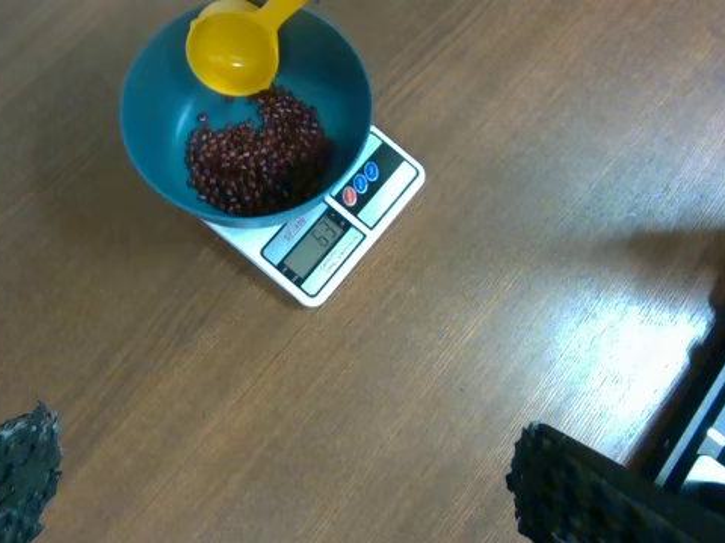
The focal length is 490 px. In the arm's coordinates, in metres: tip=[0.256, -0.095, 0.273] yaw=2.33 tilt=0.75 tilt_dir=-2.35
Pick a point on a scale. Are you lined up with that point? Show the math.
Scale: pixel (308, 251)
Where the gripper would land if lowered straight down: (302, 426)
Error right in the image ≈ 0.004 m
Error up in the image ≈ 0.132 m
Image right, in the arm's axes = (cos(yaw), sin(yaw)) = (cos(2.33), sin(2.33)) = (-0.688, 0.725)
Image up, in the arm's axes = (-sin(yaw), cos(yaw)) = (-0.725, -0.688)
Move = error right * image right + error up * image up = 0.004 * (-0.688, 0.725) + 0.132 * (-0.725, -0.688) = (-0.098, -0.088) m
Goal = tip + move = (0.256, -0.095) + (-0.098, -0.088) = (0.158, -0.183) m
Distance to move = sqrt((-0.098)^2 + (-0.088)^2) = 0.132 m
Lined up (within 0.02 m)? 0.132 >= 0.02, so no
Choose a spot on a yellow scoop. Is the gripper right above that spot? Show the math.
Yellow scoop: pixel (230, 42)
Where the gripper would land if lowered straight down: (302, 426)
Error right in the image ≈ -0.051 m
Error up in the image ≈ 0.258 m
Image right, in the arm's axes = (cos(yaw), sin(yaw)) = (cos(2.33), sin(2.33)) = (-0.688, 0.725)
Image up, in the arm's axes = (-sin(yaw), cos(yaw)) = (-0.725, -0.688)
Move = error right * image right + error up * image up = -0.051 * (-0.688, 0.725) + 0.258 * (-0.725, -0.688) = (-0.152, -0.214) m
Goal = tip + move = (0.256, -0.095) + (-0.152, -0.214) = (0.104, -0.309) m
Distance to move = sqrt((-0.152)^2 + (-0.214)^2) = 0.262 m
Lined up (within 0.02 m)? 0.262 >= 0.02, so no
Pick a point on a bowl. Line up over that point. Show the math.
Bowl: pixel (166, 97)
Where the gripper would land if lowered straight down: (302, 426)
Error right in the image ≈ -0.109 m
Error up in the image ≈ 0.251 m
Image right, in the arm's axes = (cos(yaw), sin(yaw)) = (cos(2.33), sin(2.33)) = (-0.688, 0.725)
Image up, in the arm's axes = (-sin(yaw), cos(yaw)) = (-0.725, -0.688)
Move = error right * image right + error up * image up = -0.109 * (-0.688, 0.725) + 0.251 * (-0.725, -0.688) = (-0.107, -0.252) m
Goal = tip + move = (0.256, -0.095) + (-0.107, -0.252) = (0.149, -0.347) m
Distance to move = sqrt((-0.107)^2 + (-0.252)^2) = 0.274 m
Lined up before the move (within 0.02 m)? 0.274 >= 0.02, so no
